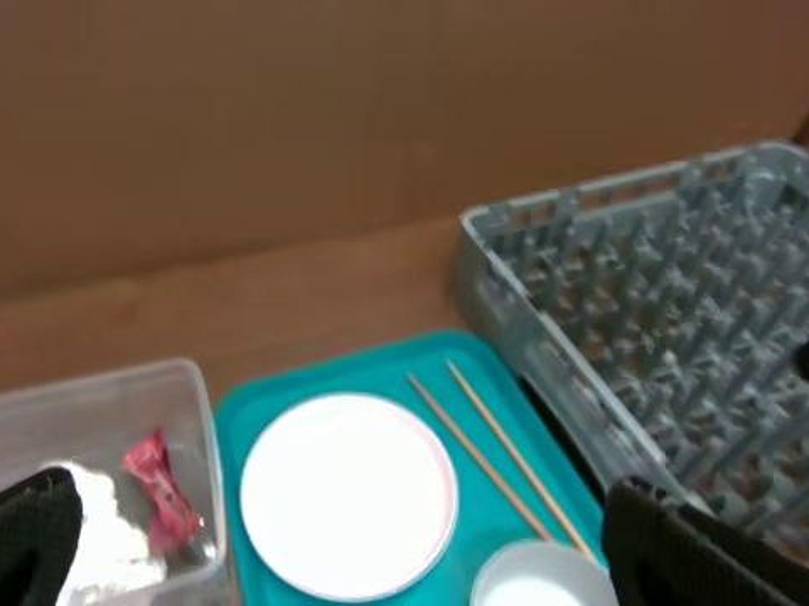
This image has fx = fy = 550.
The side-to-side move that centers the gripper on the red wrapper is 129 millimetres left.
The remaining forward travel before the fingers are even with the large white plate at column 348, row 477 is 304 millimetres.
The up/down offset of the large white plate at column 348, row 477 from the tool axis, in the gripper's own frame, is 284 millimetres down.
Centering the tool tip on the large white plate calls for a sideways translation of 4 millimetres right.
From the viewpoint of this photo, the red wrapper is 421 millimetres away.
